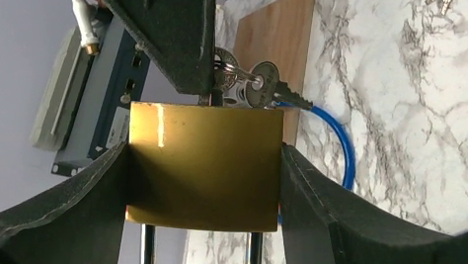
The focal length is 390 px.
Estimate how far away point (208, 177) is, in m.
0.138
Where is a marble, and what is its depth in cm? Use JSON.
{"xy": [431, 91], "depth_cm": 47.9}
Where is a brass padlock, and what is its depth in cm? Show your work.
Position in the image: (205, 161)
Edges: (200, 228), (207, 107)
Apparent size = sqrt((207 - 200)**2 + (228 - 107)**2) = 121 px
True size ~ 4.4 cm
Distance = focal length * true size / apparent size = 390 * 4.4 / 121 = 14.2 cm
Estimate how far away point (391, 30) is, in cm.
56.0
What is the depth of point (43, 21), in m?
0.743
